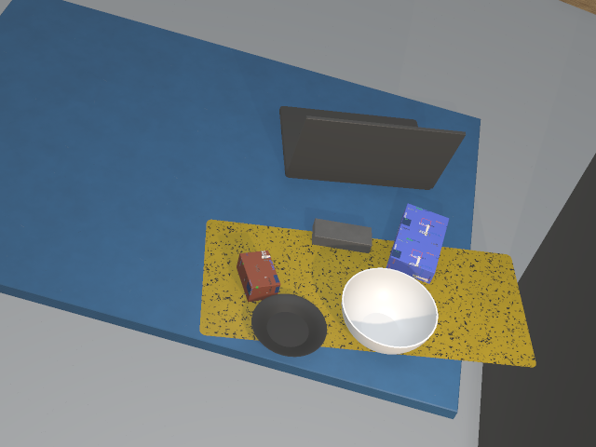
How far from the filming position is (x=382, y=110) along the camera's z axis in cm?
225.1

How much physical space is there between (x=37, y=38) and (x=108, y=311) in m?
0.82

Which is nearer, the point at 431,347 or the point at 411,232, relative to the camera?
the point at 431,347

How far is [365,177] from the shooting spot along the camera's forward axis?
2.03 m

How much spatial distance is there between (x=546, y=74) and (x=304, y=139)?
2.41 m

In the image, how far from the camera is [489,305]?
1.89 metres

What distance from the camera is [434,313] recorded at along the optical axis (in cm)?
175.2

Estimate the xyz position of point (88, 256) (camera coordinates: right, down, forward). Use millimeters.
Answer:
(-407, 64, 1767)

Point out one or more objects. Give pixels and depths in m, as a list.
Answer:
- laptop (364,148): 1.935 m
- bowl (388,310): 1.816 m

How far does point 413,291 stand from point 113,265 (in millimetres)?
591

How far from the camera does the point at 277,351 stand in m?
1.68

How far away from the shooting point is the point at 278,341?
67.58 inches

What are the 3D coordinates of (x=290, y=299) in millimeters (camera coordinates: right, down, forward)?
(-15, 148, 1774)

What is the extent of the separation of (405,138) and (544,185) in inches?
68.57

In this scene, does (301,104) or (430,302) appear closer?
(430,302)

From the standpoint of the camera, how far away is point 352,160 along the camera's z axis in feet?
6.47

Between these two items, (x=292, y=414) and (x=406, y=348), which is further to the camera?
(x=292, y=414)

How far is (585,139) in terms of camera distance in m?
3.74
